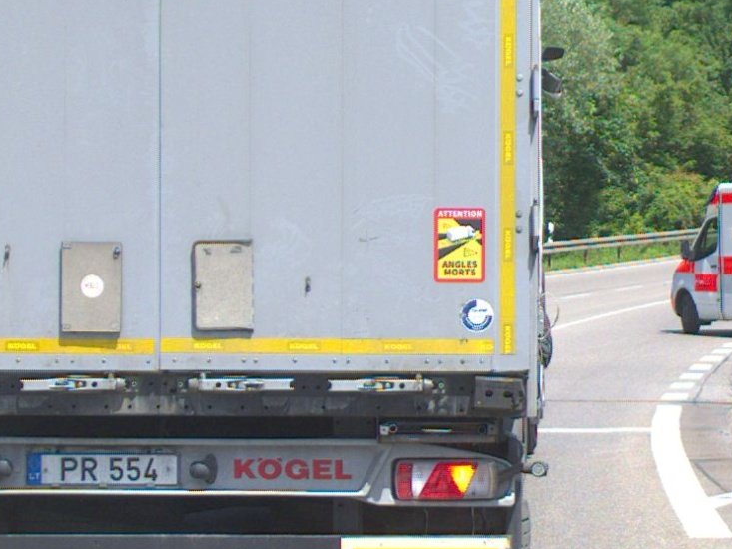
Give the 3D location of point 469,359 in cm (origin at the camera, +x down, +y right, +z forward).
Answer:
(28, 34, 1138)

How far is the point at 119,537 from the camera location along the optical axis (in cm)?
1249

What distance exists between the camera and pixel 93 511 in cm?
1249

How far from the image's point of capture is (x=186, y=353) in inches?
452

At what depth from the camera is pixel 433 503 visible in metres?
14.1

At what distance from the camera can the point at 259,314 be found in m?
11.8

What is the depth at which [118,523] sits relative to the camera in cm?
1244

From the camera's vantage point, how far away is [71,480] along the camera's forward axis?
11711 millimetres

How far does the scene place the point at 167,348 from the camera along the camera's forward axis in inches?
450

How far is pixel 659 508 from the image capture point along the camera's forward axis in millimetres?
20485
